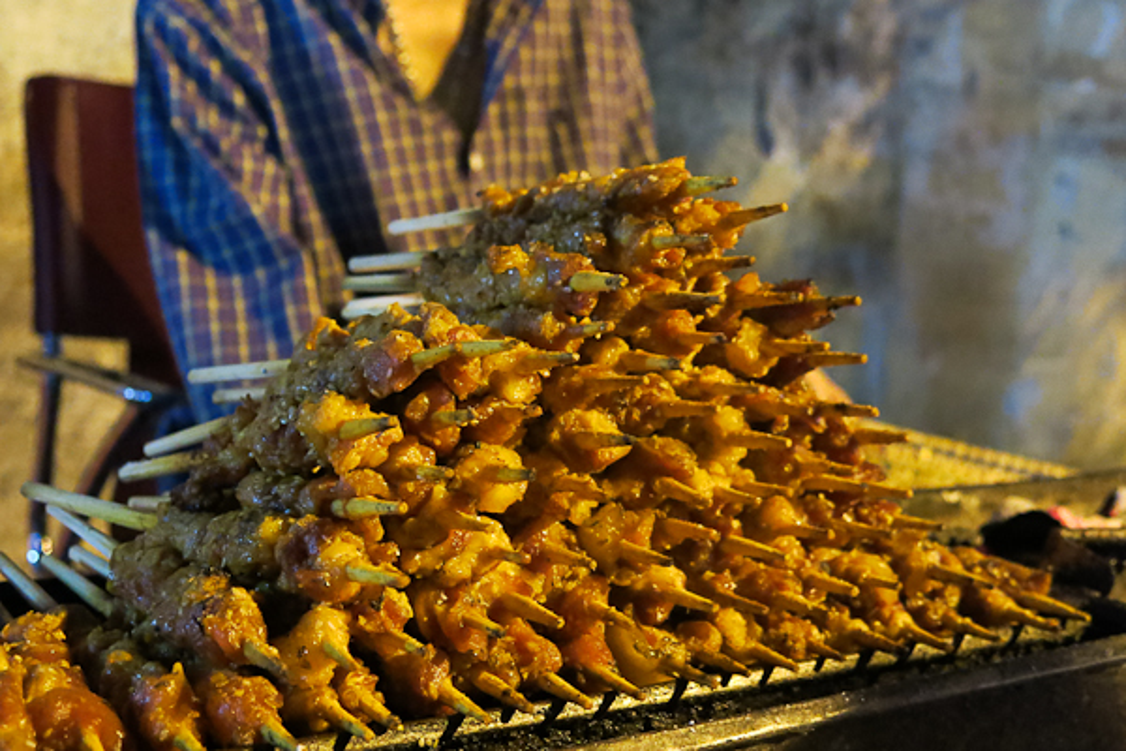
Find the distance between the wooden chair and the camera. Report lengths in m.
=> 1.225
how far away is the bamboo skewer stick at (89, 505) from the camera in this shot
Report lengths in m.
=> 0.626
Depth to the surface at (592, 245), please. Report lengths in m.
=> 0.627
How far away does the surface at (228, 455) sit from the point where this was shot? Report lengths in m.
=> 0.613
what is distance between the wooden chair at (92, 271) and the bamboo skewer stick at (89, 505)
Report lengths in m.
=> 0.666
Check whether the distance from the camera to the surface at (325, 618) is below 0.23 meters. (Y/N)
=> N
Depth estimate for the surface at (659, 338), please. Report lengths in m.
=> 0.637
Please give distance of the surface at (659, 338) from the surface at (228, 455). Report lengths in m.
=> 0.234
